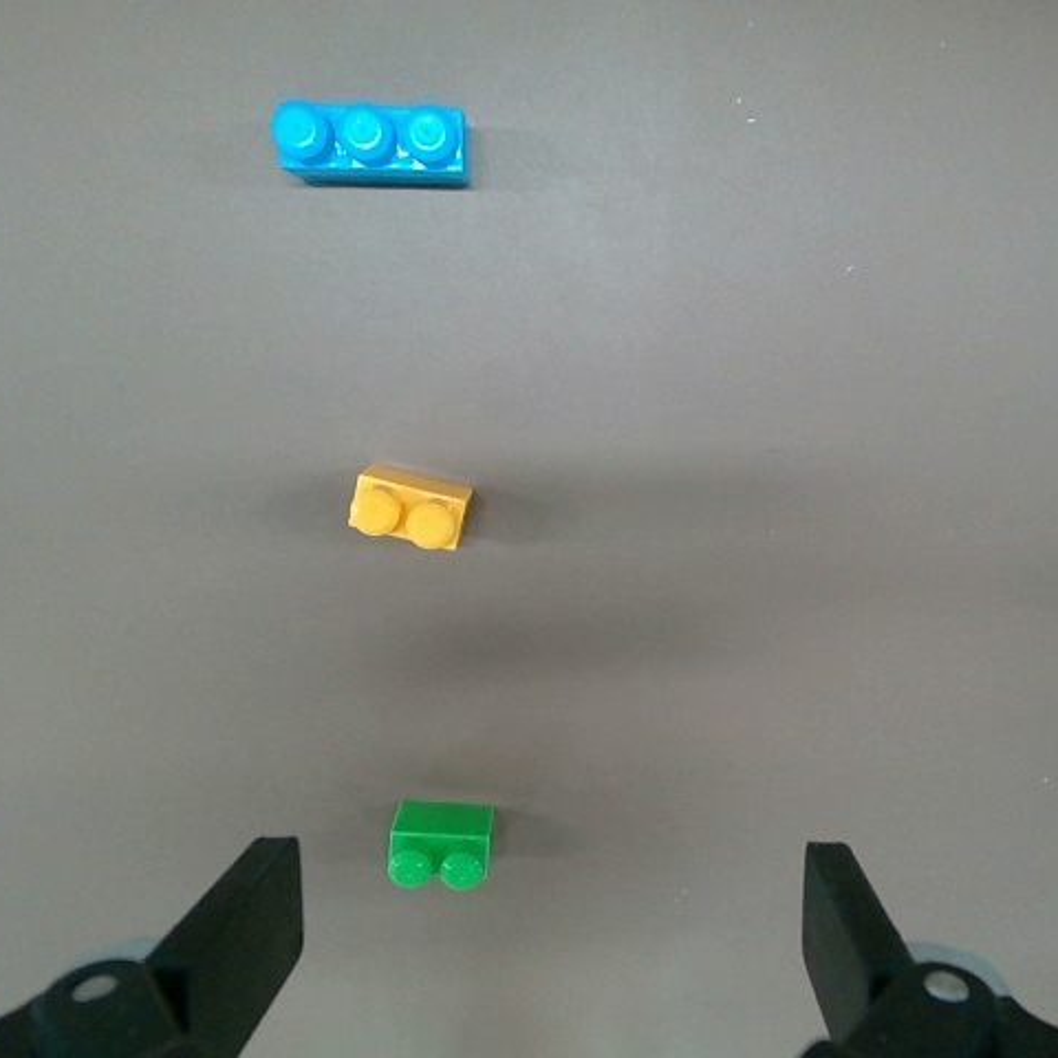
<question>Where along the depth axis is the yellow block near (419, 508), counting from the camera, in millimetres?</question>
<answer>It's 475 mm away.</answer>
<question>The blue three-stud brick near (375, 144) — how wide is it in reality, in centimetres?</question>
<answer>4.2 cm, roughly.</answer>
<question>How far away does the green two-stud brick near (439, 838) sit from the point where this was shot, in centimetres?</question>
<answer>The depth is 53.8 cm.</answer>
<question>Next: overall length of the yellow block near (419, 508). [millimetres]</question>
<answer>It's about 60 mm long.</answer>
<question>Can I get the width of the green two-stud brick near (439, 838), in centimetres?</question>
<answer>About 6.2 cm across.</answer>
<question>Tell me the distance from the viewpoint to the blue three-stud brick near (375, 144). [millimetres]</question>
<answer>435 mm.</answer>
